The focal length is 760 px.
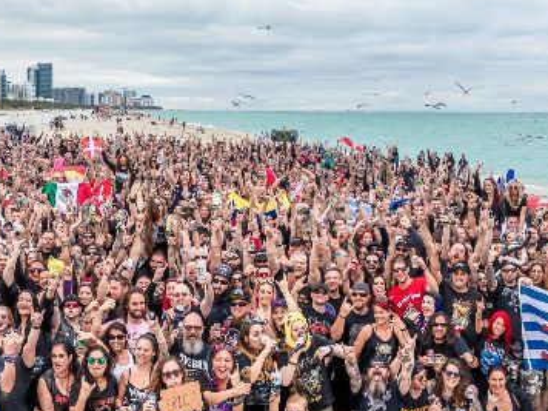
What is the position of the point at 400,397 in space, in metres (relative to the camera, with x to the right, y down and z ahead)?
(1.04, 1.64, 6.72)

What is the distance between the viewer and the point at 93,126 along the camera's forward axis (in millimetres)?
69740

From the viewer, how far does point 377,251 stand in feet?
30.6

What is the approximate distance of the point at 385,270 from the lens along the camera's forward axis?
909 centimetres

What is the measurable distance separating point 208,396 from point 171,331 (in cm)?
124

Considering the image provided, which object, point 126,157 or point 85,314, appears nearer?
point 85,314

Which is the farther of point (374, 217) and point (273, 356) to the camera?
point (374, 217)

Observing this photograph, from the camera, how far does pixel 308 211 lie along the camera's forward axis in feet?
48.8

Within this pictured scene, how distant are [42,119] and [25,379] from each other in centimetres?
5960

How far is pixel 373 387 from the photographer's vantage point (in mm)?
6350

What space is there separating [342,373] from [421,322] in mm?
931

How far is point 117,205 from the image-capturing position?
53.4ft

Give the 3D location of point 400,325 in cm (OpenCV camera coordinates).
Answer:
(108, 108, 713)

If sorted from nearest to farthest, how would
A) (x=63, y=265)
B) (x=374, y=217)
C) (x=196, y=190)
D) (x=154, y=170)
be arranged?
(x=63, y=265) < (x=374, y=217) < (x=196, y=190) < (x=154, y=170)

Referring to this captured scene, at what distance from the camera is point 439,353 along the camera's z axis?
7028 mm

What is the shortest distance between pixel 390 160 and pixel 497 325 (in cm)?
2334

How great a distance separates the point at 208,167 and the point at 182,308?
1835 centimetres

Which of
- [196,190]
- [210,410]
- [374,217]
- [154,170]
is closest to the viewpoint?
[210,410]

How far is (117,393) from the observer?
554 centimetres

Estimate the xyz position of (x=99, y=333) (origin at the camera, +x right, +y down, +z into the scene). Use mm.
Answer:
(-1527, 1119, 6523)

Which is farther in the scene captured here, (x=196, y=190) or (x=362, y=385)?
(x=196, y=190)

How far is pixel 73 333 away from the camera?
6.42 metres

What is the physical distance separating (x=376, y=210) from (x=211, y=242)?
21.5 feet
